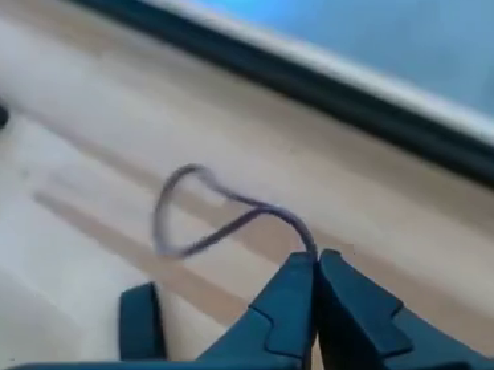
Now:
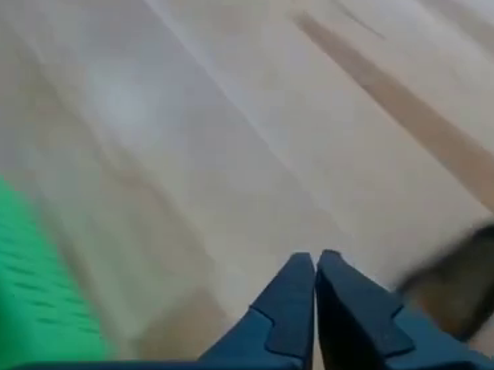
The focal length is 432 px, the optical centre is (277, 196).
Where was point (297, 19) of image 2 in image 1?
[34, 195]
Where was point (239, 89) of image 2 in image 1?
[3, 254]
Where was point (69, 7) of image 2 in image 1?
out of view
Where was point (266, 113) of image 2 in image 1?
[25, 265]
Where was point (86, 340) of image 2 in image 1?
out of view
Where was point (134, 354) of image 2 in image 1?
out of view
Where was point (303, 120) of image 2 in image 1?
[49, 263]
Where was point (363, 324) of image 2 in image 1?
on the gripper
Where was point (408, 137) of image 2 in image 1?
[113, 255]
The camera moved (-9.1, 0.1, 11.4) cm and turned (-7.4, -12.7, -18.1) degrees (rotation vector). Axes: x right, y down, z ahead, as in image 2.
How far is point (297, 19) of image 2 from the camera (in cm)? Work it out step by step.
In image 1: (34, 195)
Lens distortion: small
Without the rotation = (34, 195) rotated by (7.4, 12.7, 18.1) degrees = (163, 86)
Shift in x = 163 - 297 = -134 px
Pixels from centre = 163 - 277 = -114 px
Depth = (focal length * move right - pixels from centre * move ahead) / shift = (432 * (-9.1) - (-114) * 11.4) / (-134) = (-3931.2 - (-1299.6)) / (-134) = -2631.6 / (-134) = 19.6 cm
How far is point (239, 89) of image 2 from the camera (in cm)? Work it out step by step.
In image 1: (3, 254)
Lens distortion: small
Without the rotation = (3, 254) rotated by (7.4, 12.7, 18.1) degrees = (125, 131)
Shift in x = 125 - 239 = -114 px
Pixels from centre = 125 - 277 = -152 px
Depth = (focal length * move right - pixels from centre * move ahead) / shift = (432 * (-9.1) - (-152) * 11.4) / (-114) = (-3931.2 - (-1732.8)) / (-114) = -2198.4 / (-114) = 19.3 cm
